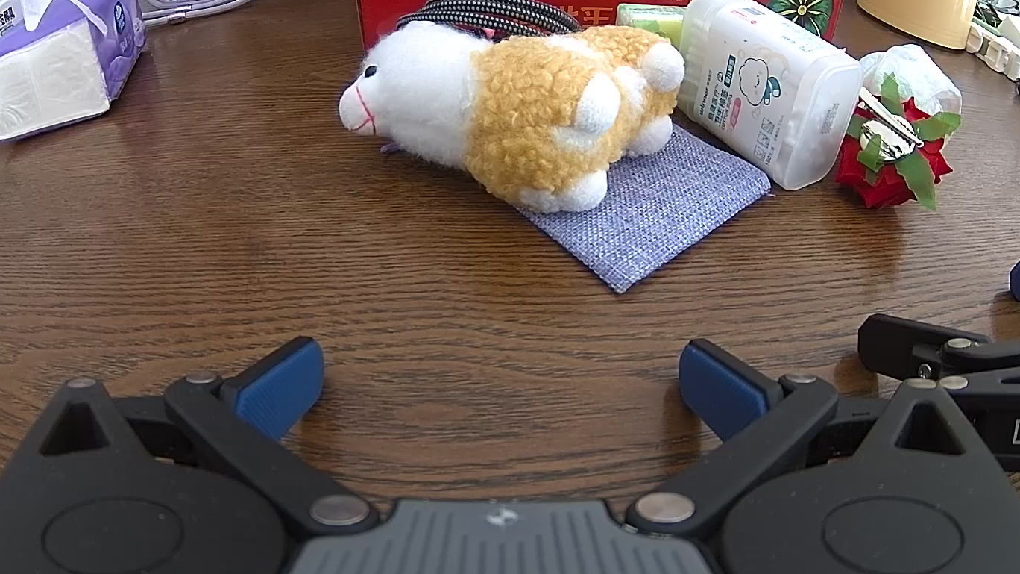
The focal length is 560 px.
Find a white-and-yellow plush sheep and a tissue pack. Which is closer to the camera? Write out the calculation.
White-and-yellow plush sheep: pixel (514, 110), depth: about 18.1 cm
Tissue pack: pixel (60, 61), depth: about 25.1 cm
Compare the depths: 18.1 < 25.1
Closer: white-and-yellow plush sheep
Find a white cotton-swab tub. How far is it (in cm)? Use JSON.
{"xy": [768, 83], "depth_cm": 21.0}
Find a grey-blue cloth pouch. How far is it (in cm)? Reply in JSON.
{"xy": [656, 207], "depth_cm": 20.6}
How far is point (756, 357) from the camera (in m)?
0.156
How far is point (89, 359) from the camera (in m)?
0.148
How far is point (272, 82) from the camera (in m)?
0.310
